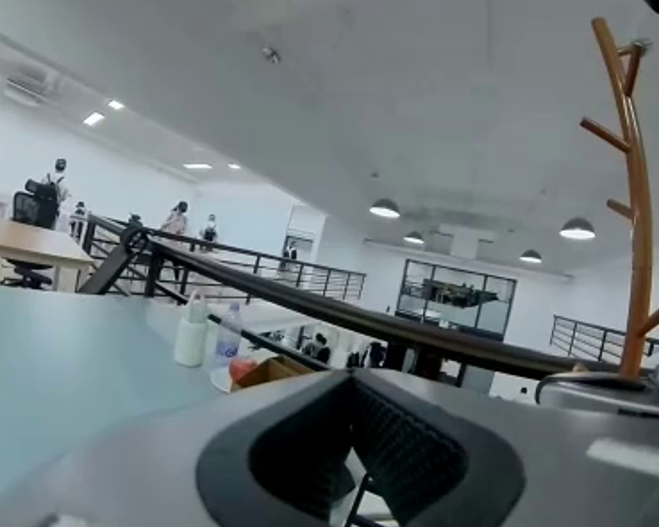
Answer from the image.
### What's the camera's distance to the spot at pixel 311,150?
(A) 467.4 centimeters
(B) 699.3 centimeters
(A)

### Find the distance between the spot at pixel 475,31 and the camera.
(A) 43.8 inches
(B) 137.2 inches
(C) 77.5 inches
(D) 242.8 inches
(C)

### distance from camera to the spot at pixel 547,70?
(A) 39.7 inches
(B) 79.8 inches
(B)

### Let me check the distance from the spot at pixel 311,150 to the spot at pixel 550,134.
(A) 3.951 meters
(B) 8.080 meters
(A)

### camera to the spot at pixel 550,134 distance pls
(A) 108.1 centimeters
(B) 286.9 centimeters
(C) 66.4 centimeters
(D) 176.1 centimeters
(B)

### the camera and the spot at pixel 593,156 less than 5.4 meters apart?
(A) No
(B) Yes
(B)

